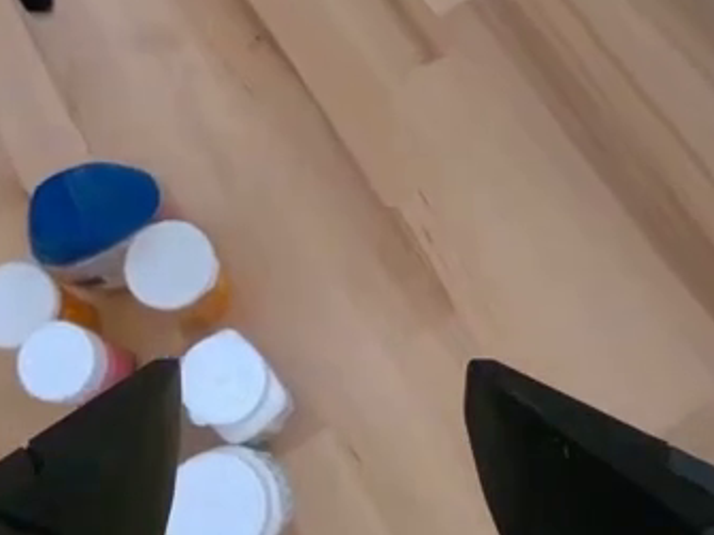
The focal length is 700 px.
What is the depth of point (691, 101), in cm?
40.0
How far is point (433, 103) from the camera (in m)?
0.420
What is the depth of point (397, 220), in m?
0.403
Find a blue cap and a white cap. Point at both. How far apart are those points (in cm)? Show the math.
Blue cap: pixel (92, 205), depth ≈ 33.8 cm
White cap: pixel (169, 258), depth ≈ 34.2 cm
Gap across the image ≈ 4.5 cm
Depth gap = 34.2 - 33.8 = 0.4 cm
Total distance = sqrt(gap across the image^2 + depth gap^2) = sqrt(4.5^2 + 0.4^2) = 4.5 cm
